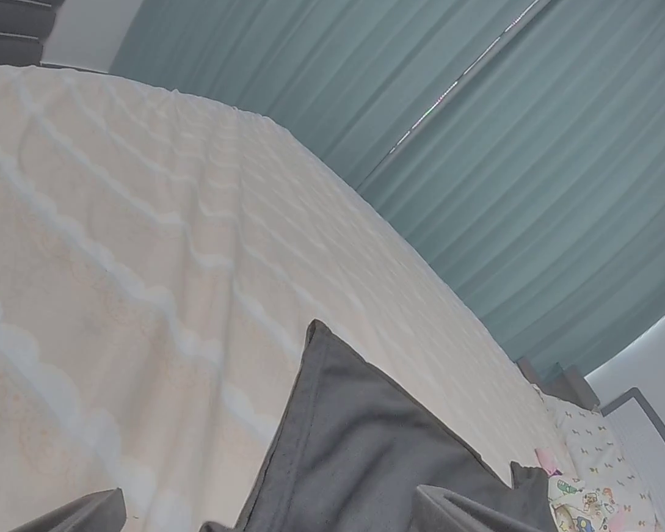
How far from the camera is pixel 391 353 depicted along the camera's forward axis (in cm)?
35.9

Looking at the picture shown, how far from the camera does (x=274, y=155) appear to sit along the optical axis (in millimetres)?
720

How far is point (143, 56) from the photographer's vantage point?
158.6cm

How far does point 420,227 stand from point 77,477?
1.628m

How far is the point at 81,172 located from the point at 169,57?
192.4cm

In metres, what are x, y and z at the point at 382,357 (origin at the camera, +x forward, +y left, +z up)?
(0.335, -0.056, -0.096)

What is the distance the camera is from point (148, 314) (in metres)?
0.153

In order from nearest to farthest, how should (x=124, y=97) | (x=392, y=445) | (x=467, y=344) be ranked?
(x=392, y=445) < (x=124, y=97) < (x=467, y=344)

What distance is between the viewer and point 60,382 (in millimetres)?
93

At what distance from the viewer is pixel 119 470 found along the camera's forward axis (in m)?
0.086

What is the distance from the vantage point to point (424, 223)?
158.5 cm

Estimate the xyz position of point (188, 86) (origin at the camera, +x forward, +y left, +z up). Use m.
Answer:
(1.619, 0.754, 1.060)

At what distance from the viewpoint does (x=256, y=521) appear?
10.8 centimetres

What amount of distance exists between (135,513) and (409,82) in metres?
1.704

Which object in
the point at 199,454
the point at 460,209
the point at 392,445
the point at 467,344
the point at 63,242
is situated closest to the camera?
the point at 199,454

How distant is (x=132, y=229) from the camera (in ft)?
0.650

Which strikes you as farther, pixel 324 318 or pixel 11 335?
pixel 324 318

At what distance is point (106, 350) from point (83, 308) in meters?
0.028

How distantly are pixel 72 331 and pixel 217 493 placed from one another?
0.334 ft

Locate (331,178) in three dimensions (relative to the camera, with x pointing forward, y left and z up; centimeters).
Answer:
(106.3, -0.3, 28.9)

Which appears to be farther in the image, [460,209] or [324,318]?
[460,209]

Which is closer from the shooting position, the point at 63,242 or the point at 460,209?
the point at 63,242

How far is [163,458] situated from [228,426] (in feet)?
0.135
